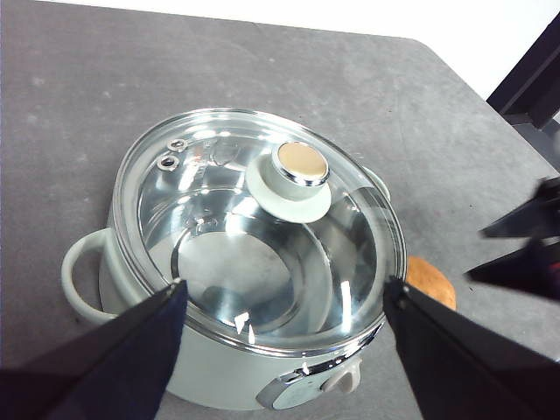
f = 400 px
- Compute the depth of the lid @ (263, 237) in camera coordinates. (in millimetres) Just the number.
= 448
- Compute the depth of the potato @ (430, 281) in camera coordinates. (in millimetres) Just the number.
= 448
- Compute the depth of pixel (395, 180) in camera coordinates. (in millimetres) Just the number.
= 650
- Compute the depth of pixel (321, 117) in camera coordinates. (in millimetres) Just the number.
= 687
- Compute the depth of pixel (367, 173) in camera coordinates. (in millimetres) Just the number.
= 404
